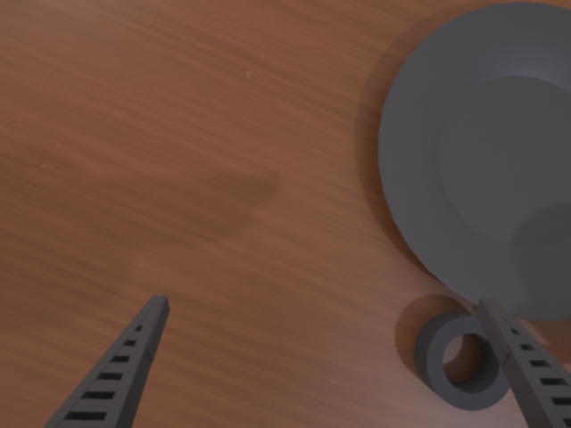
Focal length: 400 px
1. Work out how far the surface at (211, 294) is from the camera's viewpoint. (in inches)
Roughly 9.1 in from the viewpoint.
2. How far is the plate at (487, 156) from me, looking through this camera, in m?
Estimated at 0.246 m.
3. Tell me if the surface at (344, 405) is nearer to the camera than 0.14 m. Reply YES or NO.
NO
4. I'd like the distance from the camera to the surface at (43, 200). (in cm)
Estimated at 23.1 cm.
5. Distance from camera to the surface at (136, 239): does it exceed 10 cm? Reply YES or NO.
YES
